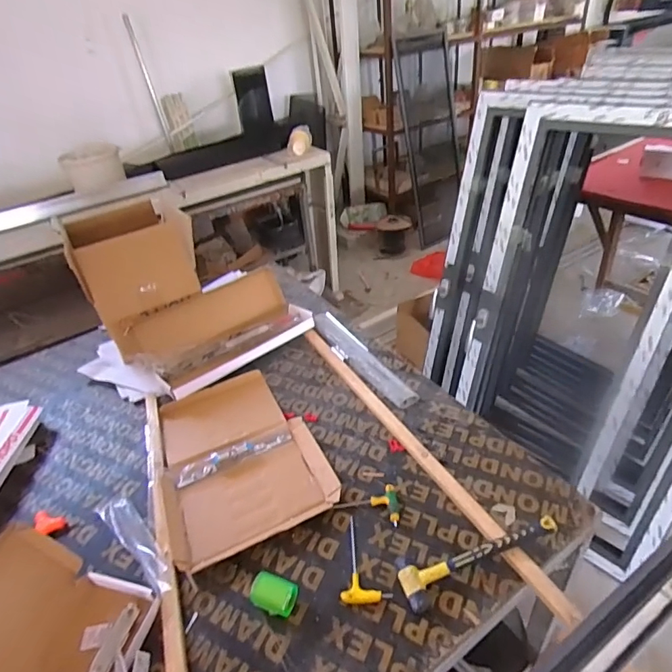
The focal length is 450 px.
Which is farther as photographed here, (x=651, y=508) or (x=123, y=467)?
(x=651, y=508)

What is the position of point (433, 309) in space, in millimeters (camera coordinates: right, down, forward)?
(383, -105, 1777)

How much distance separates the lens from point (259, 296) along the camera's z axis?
1287 mm

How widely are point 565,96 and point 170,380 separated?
4.407ft

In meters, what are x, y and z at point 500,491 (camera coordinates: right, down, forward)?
(0.297, 0.281, 0.818)

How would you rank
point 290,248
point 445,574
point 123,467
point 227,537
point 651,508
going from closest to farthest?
point 445,574, point 227,537, point 123,467, point 651,508, point 290,248

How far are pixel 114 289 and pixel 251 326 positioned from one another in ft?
1.169

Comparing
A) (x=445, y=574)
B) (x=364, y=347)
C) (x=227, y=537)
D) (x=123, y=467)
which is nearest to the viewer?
(x=445, y=574)

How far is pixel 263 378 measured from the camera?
1.120 m

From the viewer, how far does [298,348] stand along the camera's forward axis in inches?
47.20

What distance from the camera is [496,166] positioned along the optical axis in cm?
160.0

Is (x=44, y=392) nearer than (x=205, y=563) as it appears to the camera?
No

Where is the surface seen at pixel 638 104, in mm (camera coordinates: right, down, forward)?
(790, -605, 1184)

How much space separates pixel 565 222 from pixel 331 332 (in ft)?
3.939

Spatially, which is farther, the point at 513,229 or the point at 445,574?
the point at 513,229

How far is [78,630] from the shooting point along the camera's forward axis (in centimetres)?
71.9

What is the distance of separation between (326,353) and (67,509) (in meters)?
0.649

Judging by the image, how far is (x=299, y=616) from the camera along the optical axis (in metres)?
0.687

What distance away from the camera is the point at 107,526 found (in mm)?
843

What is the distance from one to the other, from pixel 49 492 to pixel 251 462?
0.425 m

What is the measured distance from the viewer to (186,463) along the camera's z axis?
3.001 ft

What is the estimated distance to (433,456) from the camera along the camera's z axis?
0.878 metres

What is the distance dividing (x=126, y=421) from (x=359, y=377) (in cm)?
56.8
